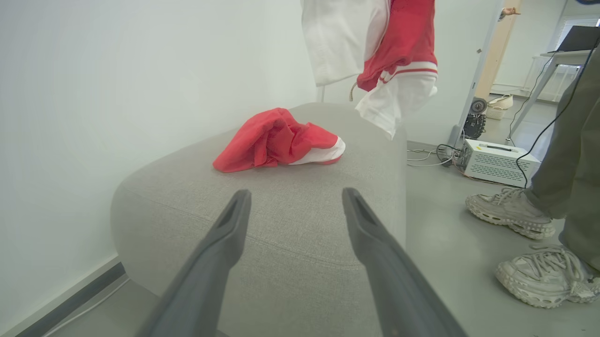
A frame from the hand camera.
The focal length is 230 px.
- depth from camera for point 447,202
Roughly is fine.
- 104 centimeters
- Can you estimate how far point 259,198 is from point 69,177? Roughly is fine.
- 46 centimeters
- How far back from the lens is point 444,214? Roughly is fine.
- 96 centimeters
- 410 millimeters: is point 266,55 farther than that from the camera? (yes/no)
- Yes
